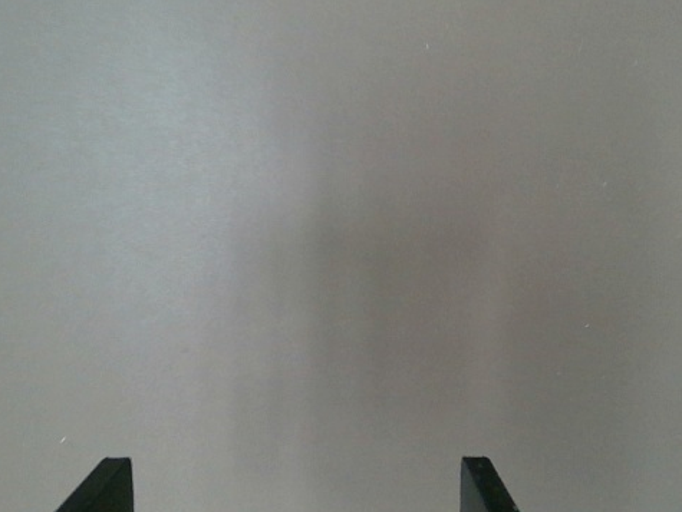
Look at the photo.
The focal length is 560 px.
Q: How far do you reckon the spot at column 435, row 442 is from the spot at column 496, row 38 in cm? Use a full sentence.
A: The actual distance between the spot at column 435, row 442 and the spot at column 496, row 38 is close to 28.3 centimetres.
Q: What depth would a depth sensor at the camera report for the spot at column 610, row 307 in cm? Use a full sentence.
A: Looking through the camera, the spot at column 610, row 307 is about 40.5 centimetres away.
Q: Checking: how far is the spot at column 610, row 307 from the spot at column 375, row 268 in cm? Use a full sentence.
A: The segment joining the spot at column 610, row 307 and the spot at column 375, row 268 has a length of 17.7 centimetres.
Q: What distance is the spot at column 151, row 49 from the camera at in cm? Use a full sentence.
A: In this image, the depth of the spot at column 151, row 49 is roughly 34.4 centimetres.
